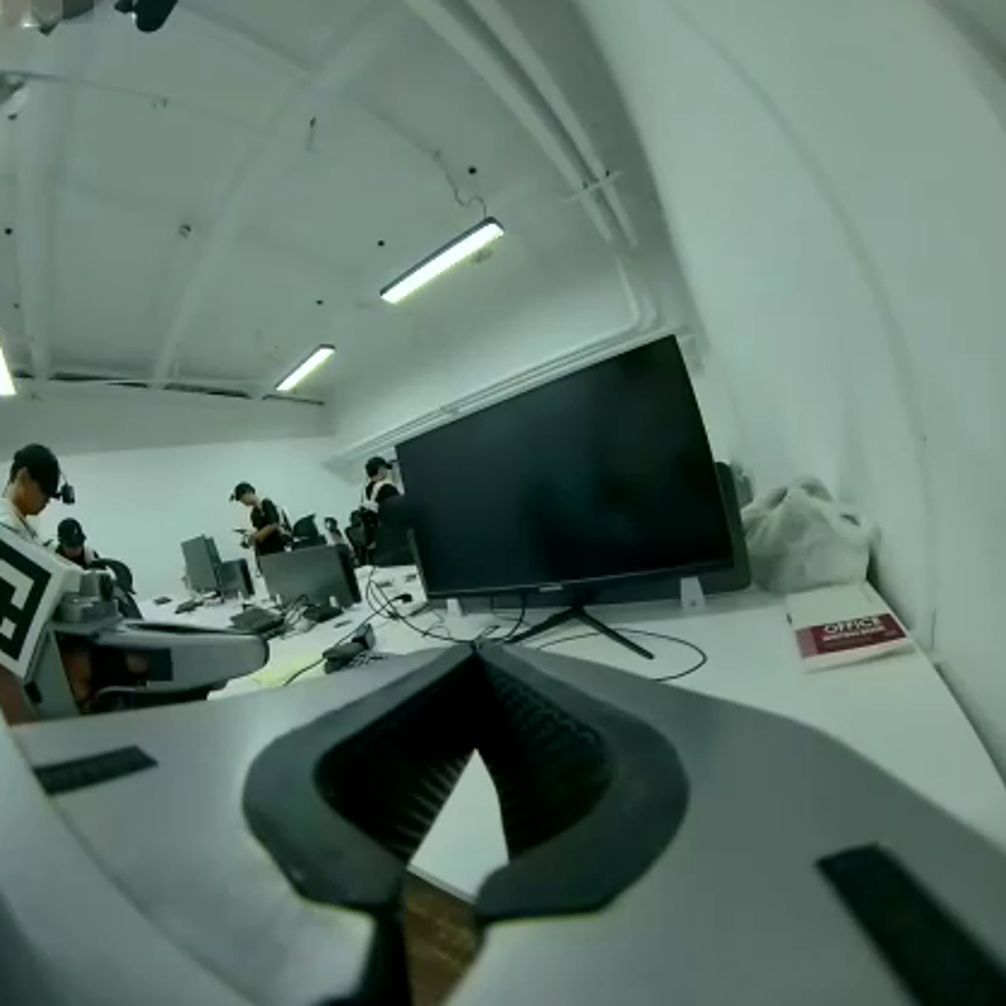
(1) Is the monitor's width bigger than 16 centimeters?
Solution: yes
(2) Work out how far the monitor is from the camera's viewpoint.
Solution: 58.6 centimeters
